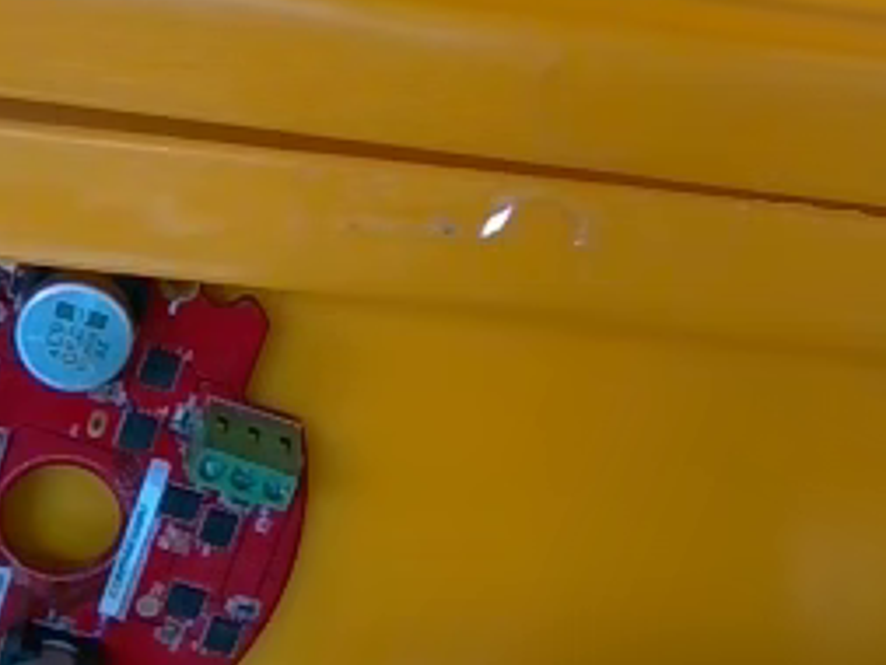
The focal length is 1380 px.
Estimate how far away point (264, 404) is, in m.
0.22
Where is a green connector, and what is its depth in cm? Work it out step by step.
Location: (246, 456)
Endpoints: (189, 445), (297, 473)
Size in the image = sqrt((297 - 189)^2 + (473 - 445)^2) = 112 px
True size ≈ 1.7 cm
Distance = focal length * true size / size in the image = 1380 * 1.7 / 112 = 20.9 cm
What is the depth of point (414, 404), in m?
0.22
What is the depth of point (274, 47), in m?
0.14
